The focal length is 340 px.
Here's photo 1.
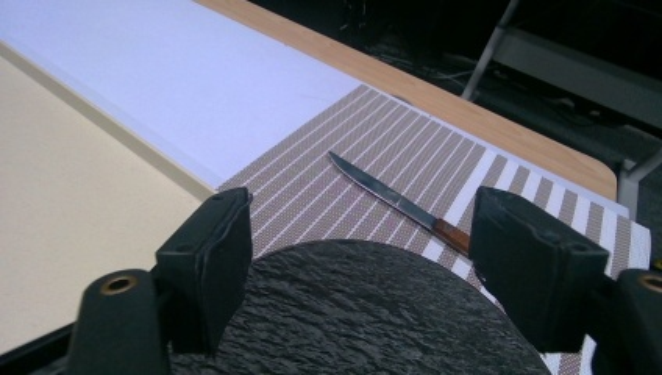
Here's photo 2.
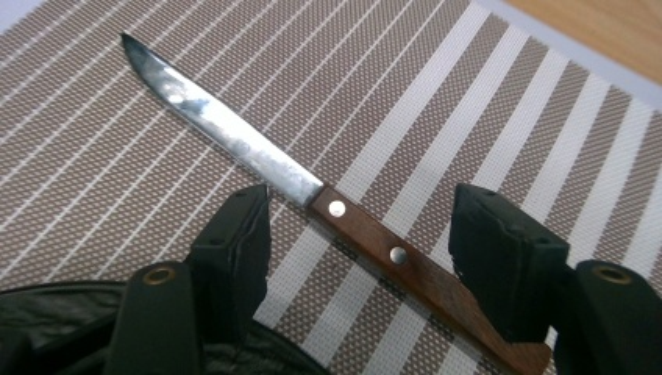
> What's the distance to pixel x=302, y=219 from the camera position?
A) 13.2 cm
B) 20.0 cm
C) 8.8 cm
A
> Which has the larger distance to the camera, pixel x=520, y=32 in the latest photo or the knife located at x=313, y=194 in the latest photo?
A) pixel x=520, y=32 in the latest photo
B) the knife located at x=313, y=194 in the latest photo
A
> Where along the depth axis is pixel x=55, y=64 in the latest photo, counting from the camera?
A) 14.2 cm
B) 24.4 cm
A
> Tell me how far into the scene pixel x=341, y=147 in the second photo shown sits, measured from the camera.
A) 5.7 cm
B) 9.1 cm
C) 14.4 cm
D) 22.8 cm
C
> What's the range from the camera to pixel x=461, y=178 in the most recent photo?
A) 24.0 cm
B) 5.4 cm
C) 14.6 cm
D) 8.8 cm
C
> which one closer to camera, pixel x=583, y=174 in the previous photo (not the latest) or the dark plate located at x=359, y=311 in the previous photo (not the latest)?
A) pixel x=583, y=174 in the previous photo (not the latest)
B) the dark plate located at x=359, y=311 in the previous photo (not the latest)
B
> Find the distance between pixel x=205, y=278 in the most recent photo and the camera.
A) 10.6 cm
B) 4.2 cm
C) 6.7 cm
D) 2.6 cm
C
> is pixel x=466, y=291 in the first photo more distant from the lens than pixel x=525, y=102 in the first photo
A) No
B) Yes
A
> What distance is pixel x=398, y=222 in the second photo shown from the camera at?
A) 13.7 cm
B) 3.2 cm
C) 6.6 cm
A
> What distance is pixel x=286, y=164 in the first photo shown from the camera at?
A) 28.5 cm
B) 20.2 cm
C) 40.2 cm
A
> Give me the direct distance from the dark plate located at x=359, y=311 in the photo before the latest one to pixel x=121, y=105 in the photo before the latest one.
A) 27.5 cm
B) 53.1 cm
A
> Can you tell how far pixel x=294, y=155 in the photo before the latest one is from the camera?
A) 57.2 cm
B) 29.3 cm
B
